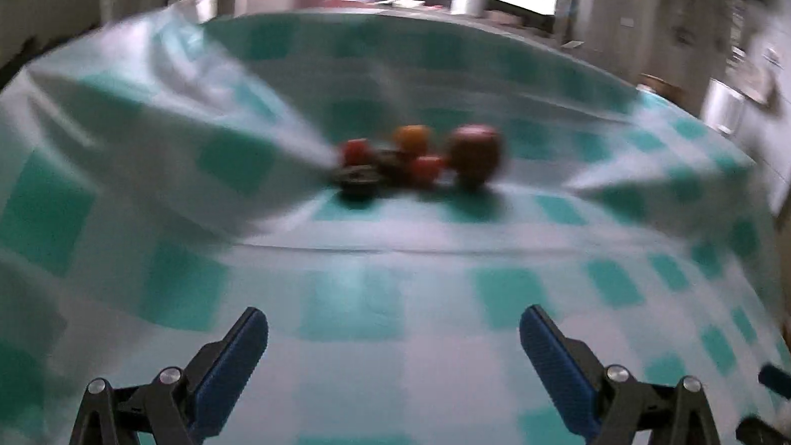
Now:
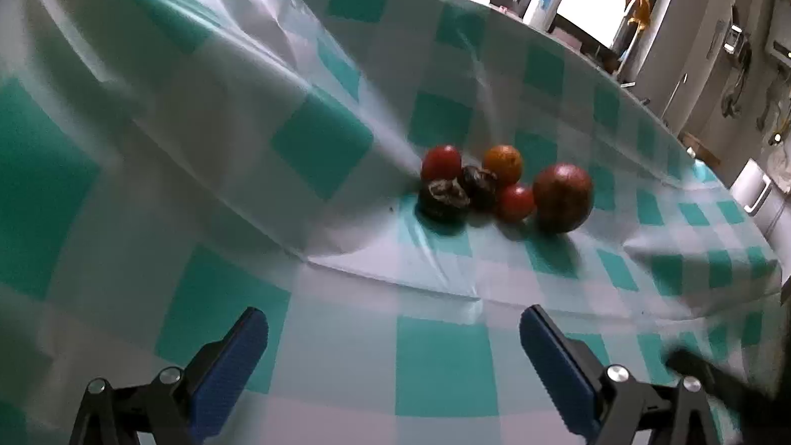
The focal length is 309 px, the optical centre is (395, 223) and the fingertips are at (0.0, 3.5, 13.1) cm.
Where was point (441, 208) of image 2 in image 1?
[356, 188]
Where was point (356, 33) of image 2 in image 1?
[270, 69]
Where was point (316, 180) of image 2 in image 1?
[239, 185]
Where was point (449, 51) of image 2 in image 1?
[350, 61]
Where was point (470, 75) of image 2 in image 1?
[372, 75]
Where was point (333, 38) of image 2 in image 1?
[249, 79]
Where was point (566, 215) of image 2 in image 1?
[477, 171]
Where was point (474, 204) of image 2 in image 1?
[388, 179]
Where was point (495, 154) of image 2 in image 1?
[400, 135]
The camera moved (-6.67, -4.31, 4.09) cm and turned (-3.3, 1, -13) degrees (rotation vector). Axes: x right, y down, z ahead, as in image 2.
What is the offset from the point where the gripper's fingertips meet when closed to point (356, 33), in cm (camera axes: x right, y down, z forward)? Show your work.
Match in image 1: (270, 69)
Lens distortion: too large to triangulate
Estimated depth ≈ 25.9 cm
Right of the camera ≈ -3.8 cm
Down from the camera ≈ -18.4 cm
From the fingertips = (right, down, depth) − fingertips = (-3.8, -18.4, 25.9) − (0.0, 3.5, 13.1) = (-3.8, -21.9, 12.8) cm
Between the fingers? no
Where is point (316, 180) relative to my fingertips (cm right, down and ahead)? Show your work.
Match in image 1: (239, 185)
Lens distortion: too large to triangulate
Estimated depth ≈ 16.6 cm
Right of the camera ≈ -4.4 cm
Down from the camera ≈ -2.4 cm
From the fingertips = (right, down, depth) − fingertips = (-4.4, -2.4, 16.6) − (0.0, 3.5, 13.1) = (-4.4, -5.9, 3.5) cm
Between the fingers? no
